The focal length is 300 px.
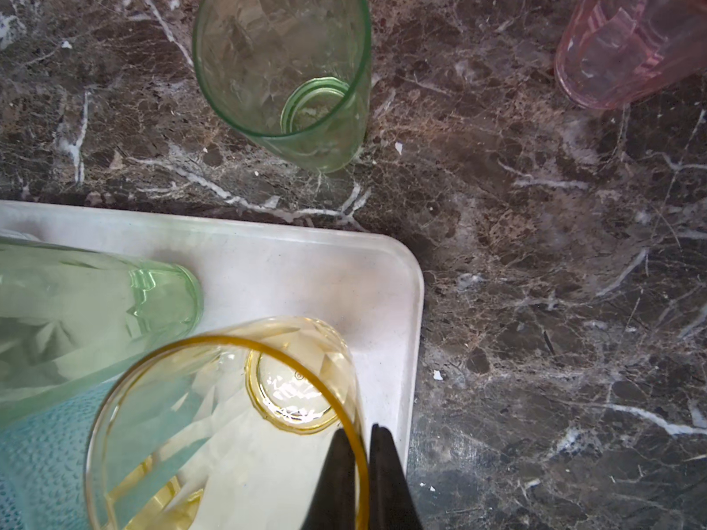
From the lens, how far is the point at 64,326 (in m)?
0.13

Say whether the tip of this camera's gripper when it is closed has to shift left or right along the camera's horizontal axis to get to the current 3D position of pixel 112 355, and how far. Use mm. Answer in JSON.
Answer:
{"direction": "left", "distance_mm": 130}

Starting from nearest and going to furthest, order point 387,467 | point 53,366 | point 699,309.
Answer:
point 387,467
point 53,366
point 699,309

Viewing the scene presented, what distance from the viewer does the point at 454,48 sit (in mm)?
211

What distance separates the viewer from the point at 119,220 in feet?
0.80

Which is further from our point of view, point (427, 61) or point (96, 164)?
point (96, 164)

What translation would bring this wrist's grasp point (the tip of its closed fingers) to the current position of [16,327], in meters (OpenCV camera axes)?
(-0.127, -0.032, 0.018)

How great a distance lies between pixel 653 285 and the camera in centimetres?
19.5

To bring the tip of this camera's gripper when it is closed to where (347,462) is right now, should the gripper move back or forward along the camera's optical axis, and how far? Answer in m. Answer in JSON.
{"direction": "back", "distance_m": 0.018}

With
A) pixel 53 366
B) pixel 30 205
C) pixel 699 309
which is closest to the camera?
pixel 53 366

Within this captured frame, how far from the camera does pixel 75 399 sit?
157 mm

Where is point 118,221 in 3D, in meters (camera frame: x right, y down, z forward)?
(-0.190, -0.032, 0.243)

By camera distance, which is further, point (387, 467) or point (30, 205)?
point (30, 205)

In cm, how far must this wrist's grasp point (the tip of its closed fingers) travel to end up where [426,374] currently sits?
13.3

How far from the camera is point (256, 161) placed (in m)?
0.23

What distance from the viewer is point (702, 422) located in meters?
0.19

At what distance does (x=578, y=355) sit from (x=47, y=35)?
0.48 meters

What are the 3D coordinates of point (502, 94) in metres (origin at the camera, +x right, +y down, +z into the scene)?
(0.103, -0.110, 0.207)

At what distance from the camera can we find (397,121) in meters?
0.22

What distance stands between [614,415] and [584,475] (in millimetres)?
45

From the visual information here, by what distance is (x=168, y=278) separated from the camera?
20.6 cm

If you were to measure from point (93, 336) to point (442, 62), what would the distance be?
0.26 meters

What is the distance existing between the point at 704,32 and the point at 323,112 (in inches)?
7.67

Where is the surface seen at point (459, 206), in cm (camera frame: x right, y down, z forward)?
(7.6, -3.8, 21.1)

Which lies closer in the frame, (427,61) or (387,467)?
(387,467)

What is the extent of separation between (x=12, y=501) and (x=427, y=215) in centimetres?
24.8

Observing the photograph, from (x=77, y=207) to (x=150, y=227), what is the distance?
0.06 meters
